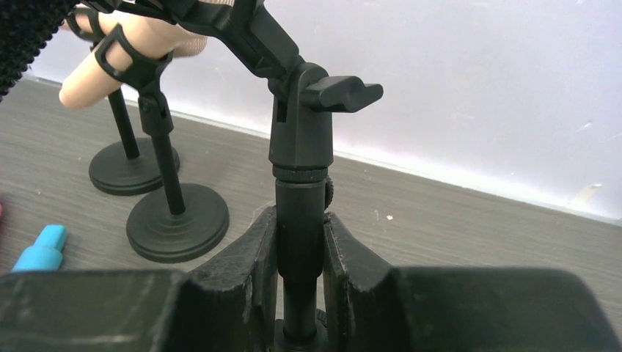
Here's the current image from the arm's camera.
1. Is the upright stand post @ (297, 183) less than 60 mm from the camera? Reply YES or NO.
NO
2. What is the depth value of pixel (498, 186)? Answer in mm. No need to be exact. Just the number.
494
3. Along the viewing direction, how far away is pixel (285, 72)? Answer in mm. No need to be exact. Just the number.
114
